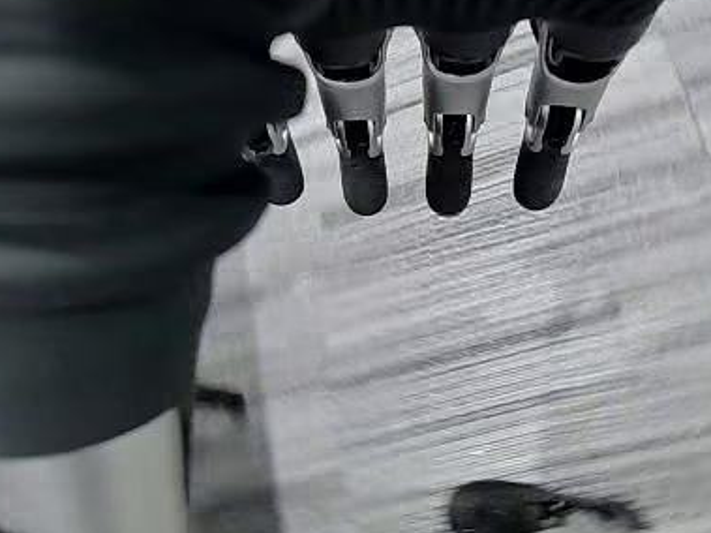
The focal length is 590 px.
the spot at (544,51) depth from viewpoint (m) = 0.135
camera range to the spot at (119,468) (m) = 0.067
the spot at (29,77) or the spot at (383,413) nearer camera = spot at (29,77)
depth to the spot at (516,323) (m) = 0.622
depth to the spot at (109,500) (m) = 0.068
the spot at (445,475) range from camera (m) = 0.597
